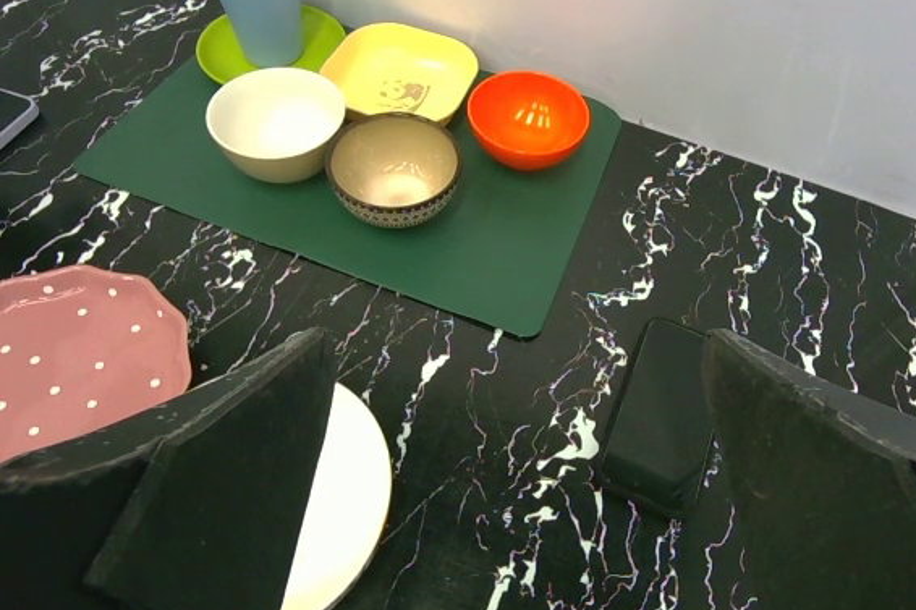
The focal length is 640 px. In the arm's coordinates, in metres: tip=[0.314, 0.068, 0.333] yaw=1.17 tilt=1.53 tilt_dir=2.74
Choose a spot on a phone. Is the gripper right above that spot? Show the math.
Phone: pixel (653, 461)
Where the gripper would land: (466, 599)
Gap right in the image: about 0.129 m
Gap up in the image: about 0.087 m
Image right, in the arm's axes = (cos(yaw), sin(yaw)) = (cos(1.17), sin(1.17)) = (0.390, 0.921)
Image up, in the arm's axes = (-sin(yaw), cos(yaw)) = (-0.921, 0.390)
Move = gap right * image right + gap up * image up = 0.129 * (0.390, 0.921) + 0.087 * (-0.921, 0.390) = (-0.030, 0.153) m
New position = tip + move = (0.314, 0.068) + (-0.030, 0.153) = (0.284, 0.221) m
Length of the move = sqrt((-0.030)^2 + 0.153^2) = 0.156 m
Lined up (within 0.02 m)? 0.156 >= 0.02, so no
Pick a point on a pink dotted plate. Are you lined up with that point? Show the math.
Pink dotted plate: pixel (91, 340)
Where the gripper would land: (466, 599)
Gap right in the image: about -0.285 m
Gap up in the image: about 0.162 m
Image right, in the arm's axes = (cos(yaw), sin(yaw)) = (cos(1.17), sin(1.17)) = (0.390, 0.921)
Image up, in the arm's axes = (-sin(yaw), cos(yaw)) = (-0.921, 0.390)
Move = gap right * image right + gap up * image up = -0.285 * (0.390, 0.921) + 0.162 * (-0.921, 0.390) = (-0.260, -0.199) m
New position = tip + move = (0.314, 0.068) + (-0.260, -0.199) = (0.054, -0.131) m
Length of the move = sqrt((-0.260)^2 + (-0.199)^2) = 0.327 m
Lined up (within 0.02 m)? 0.327 >= 0.02, so no
